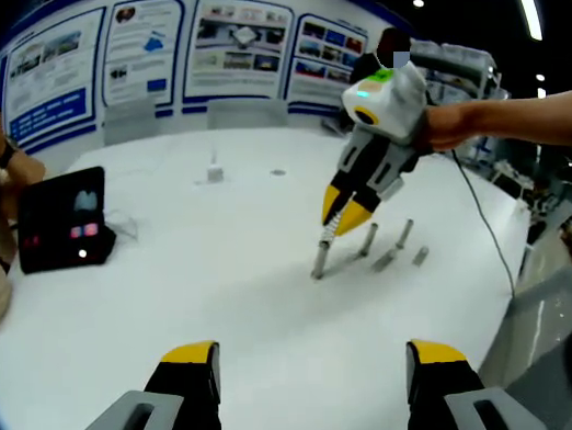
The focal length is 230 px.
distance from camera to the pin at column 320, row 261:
28.8 cm.
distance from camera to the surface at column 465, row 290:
30.0 cm.
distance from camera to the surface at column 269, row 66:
193.2 cm.
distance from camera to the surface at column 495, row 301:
27.4 cm.
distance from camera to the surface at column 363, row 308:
26.5 cm.
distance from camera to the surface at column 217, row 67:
172.7 cm.
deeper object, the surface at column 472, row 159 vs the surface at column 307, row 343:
The surface at column 472, row 159.
